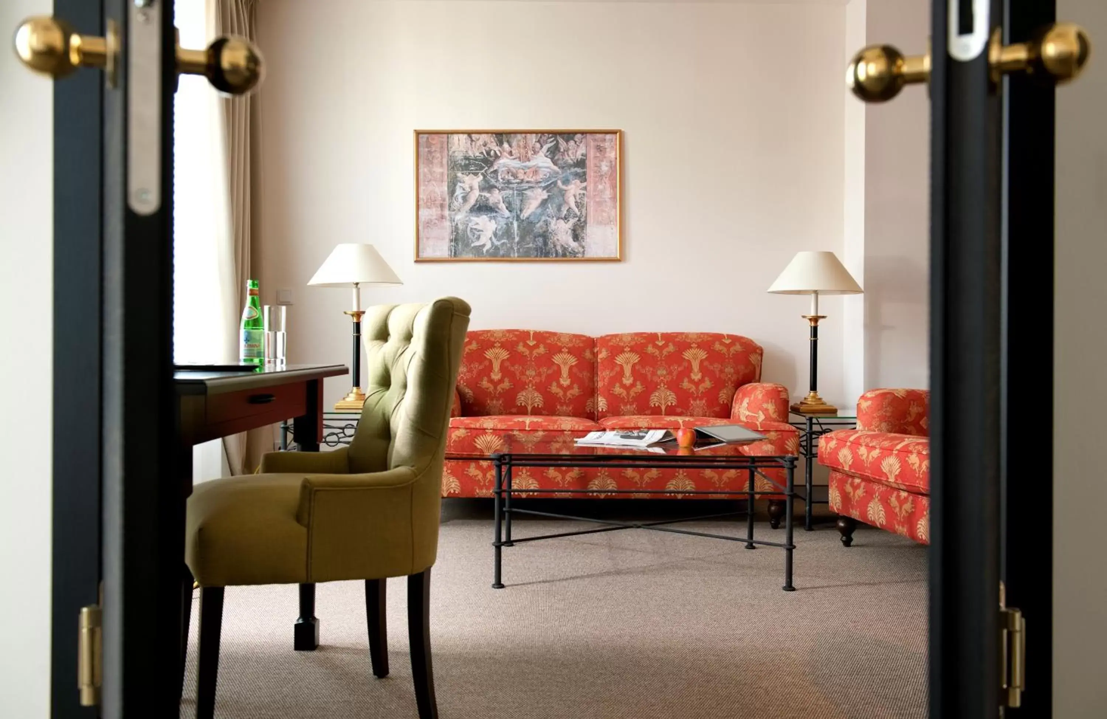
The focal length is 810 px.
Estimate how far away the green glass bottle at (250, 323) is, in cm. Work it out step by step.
Opposite edges: (252, 279), (252, 364)
True span ≈ 22.0 cm
Apparent span = 364 − 279 = 85 px
Depth = focal length × true span ÷ apparent span = 810 × 22.0 ÷ 85 = 209.6 cm
